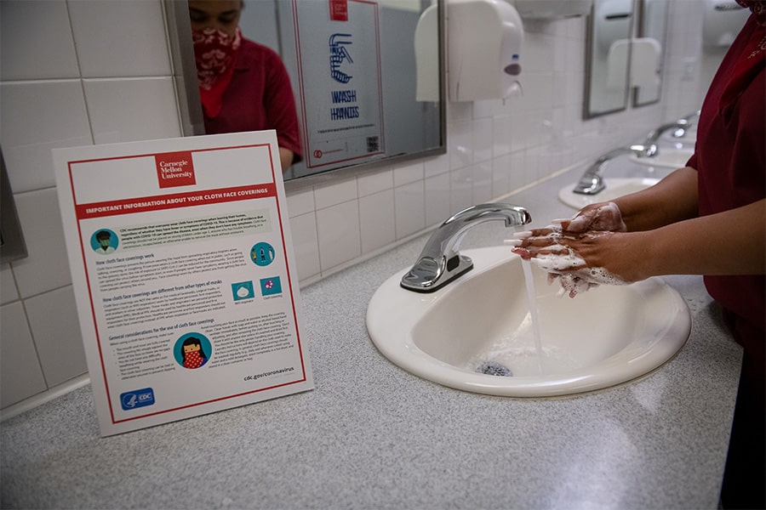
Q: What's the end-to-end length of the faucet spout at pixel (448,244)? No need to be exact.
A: around 18 cm
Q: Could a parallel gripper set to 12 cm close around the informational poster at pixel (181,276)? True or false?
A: false
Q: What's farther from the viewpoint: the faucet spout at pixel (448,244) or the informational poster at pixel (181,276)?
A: the faucet spout
